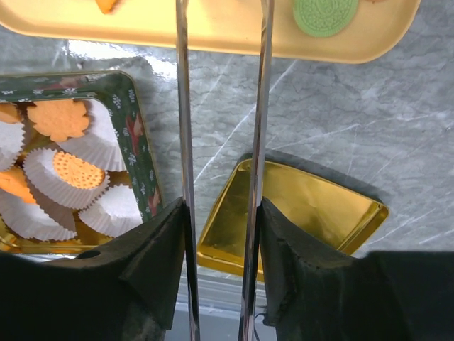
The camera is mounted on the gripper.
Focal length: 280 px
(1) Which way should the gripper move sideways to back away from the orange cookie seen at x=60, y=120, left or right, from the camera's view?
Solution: right
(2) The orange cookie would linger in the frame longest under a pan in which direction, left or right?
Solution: left
